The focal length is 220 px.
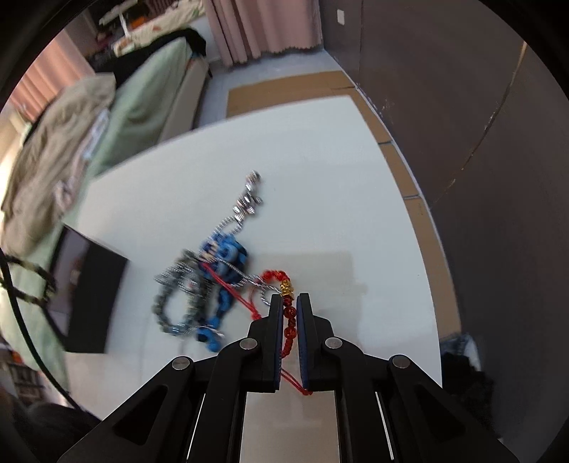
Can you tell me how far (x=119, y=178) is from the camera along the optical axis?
243mm

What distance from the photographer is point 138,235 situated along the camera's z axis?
198mm

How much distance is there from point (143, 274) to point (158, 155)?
163mm

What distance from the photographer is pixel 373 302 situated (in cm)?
14.0

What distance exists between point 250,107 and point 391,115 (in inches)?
26.02

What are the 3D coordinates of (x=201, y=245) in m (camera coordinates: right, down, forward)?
(-0.075, 0.000, 0.180)

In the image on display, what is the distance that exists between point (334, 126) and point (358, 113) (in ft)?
0.126

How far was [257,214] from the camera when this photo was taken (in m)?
0.181

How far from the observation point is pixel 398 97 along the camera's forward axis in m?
0.571

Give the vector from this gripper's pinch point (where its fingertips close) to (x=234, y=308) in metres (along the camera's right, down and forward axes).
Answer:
(-0.041, 0.011, 0.028)

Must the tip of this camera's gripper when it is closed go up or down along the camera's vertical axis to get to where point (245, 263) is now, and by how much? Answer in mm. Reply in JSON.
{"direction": "up", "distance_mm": 23}

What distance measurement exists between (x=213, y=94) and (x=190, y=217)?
4.208 ft

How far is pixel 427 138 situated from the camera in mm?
508

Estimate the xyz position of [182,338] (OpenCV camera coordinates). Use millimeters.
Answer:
(-86, 77, 154)

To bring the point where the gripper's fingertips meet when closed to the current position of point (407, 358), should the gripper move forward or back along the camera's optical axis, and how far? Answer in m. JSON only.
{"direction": "back", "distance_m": 0.063}

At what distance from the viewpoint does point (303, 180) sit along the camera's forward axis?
0.184 m

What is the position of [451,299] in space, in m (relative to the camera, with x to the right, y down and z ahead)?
(0.488, 0.162, 0.501)

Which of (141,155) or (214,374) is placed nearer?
(214,374)

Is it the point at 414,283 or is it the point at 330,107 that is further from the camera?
the point at 330,107

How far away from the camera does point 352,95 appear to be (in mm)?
852

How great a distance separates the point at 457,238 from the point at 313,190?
1.775 feet

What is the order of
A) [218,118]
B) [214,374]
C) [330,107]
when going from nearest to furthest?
[214,374] < [330,107] < [218,118]

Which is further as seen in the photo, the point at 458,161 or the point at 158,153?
the point at 458,161

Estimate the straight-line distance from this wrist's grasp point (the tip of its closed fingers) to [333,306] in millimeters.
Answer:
34

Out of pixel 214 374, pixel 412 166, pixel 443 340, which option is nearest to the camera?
pixel 214 374

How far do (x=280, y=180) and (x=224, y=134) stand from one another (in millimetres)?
106

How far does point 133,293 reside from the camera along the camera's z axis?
176 millimetres
